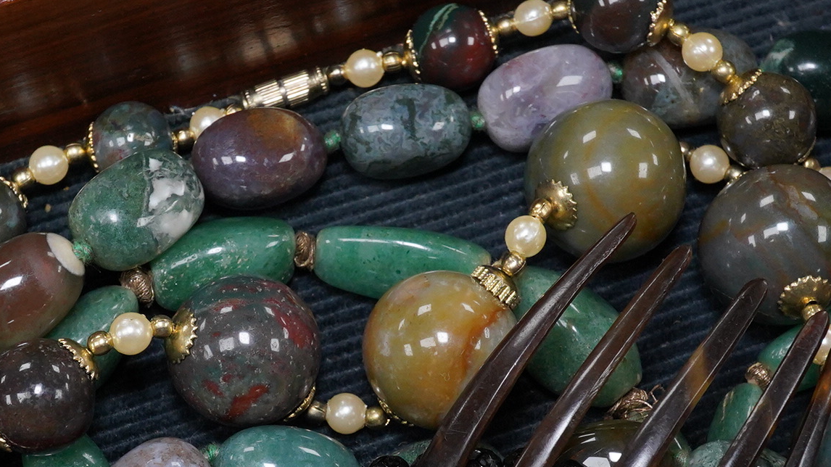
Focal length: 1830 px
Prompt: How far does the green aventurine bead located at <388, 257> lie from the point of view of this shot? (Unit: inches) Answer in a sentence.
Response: The camera sees the green aventurine bead located at <388, 257> at a depth of 8.2 in.

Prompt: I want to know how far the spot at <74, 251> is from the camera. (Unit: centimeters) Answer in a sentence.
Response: The spot at <74, 251> sits 20.6 cm from the camera.

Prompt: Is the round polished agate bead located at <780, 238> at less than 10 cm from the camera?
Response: No.

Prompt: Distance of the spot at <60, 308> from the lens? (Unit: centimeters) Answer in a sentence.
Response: From the viewpoint of this photo, the spot at <60, 308> is 20.4 cm away.

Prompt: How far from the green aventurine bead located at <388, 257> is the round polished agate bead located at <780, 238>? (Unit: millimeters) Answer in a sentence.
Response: The 3D distance between the round polished agate bead located at <780, 238> and the green aventurine bead located at <388, 257> comes to 44 mm.

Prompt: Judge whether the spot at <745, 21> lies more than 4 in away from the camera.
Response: Yes.

